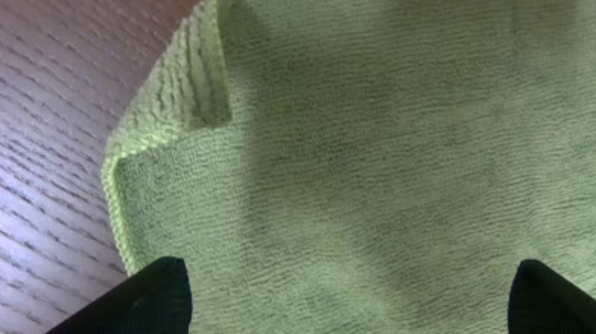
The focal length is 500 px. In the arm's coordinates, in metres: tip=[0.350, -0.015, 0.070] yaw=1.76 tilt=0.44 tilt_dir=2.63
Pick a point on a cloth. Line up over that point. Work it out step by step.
Cloth: pixel (438, 107)
Spot straight below the gripper: (275, 177)
Gap right in the picture ≈ 0.062 m
Gap up in the picture ≈ 0.024 m
Picture right, in the arm's axes = (cos(yaw), sin(yaw)) = (cos(1.76), sin(1.76)) = (-0.188, 0.982)
Picture up, in the arm's axes = (-sin(yaw), cos(yaw)) = (-0.982, -0.188)
Move = gap right × picture right + gap up × picture up = 0.062 × (-0.188, 0.982) + 0.024 × (-0.982, -0.188) = (-0.035, 0.056) m
Goal = tip + move = (0.350, -0.015) + (-0.035, 0.056) = (0.315, 0.041) m
Length of the move = √((-0.035)² + 0.056²) = 0.066 m
Lined up already (within 0.02 m)? 0.066 ≥ 0.02, so no
